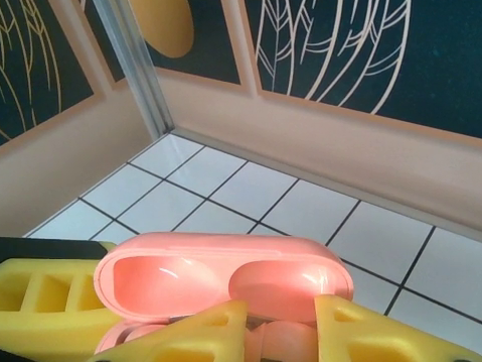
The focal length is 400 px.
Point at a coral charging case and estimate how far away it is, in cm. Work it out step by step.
Location: (159, 276)
Edge pixels: (94, 278), (350, 278)
Apparent size = 350 - 94 = 256 px
Physical size ≈ 5.9 cm
Depth = focal length * physical size / apparent size = 400 * 5.9 / 256 = 9.2 cm
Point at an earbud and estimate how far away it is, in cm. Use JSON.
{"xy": [280, 347], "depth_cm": 8.6}
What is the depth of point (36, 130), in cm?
63.1
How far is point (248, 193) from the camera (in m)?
0.59
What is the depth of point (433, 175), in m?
0.49
